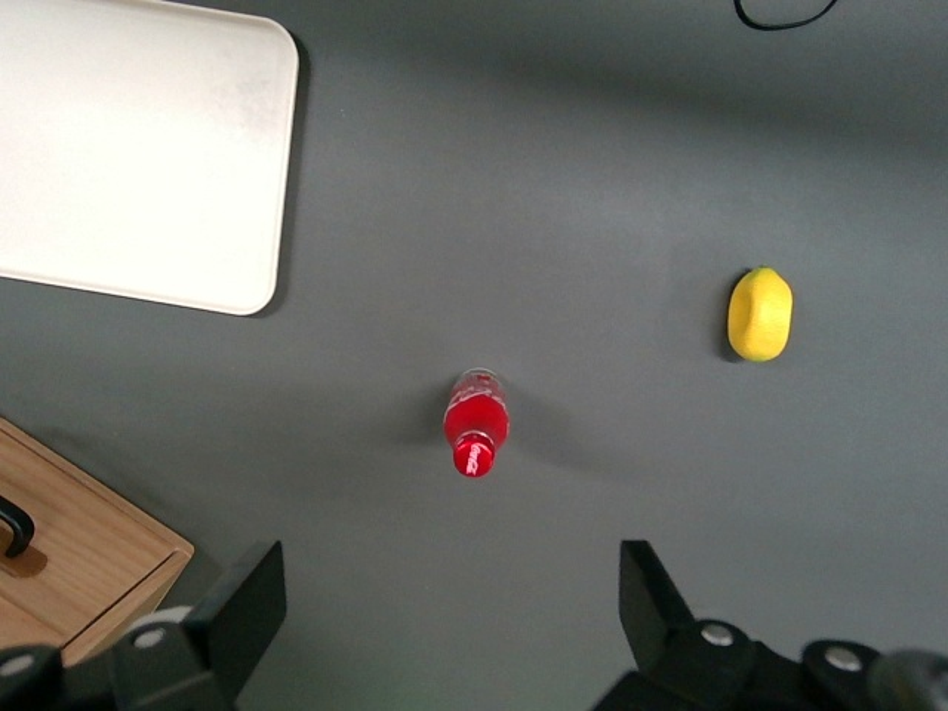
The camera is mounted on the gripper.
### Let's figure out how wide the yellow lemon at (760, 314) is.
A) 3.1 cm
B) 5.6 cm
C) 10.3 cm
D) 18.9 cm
B)

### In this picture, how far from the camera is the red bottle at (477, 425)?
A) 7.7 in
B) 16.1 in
B)

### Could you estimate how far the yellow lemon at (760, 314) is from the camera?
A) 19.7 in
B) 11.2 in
A)

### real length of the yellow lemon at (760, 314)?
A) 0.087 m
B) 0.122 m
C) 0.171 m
A)

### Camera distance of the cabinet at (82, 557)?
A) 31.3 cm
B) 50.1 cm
B)

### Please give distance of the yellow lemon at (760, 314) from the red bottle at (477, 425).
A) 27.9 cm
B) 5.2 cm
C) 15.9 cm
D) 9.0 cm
A)

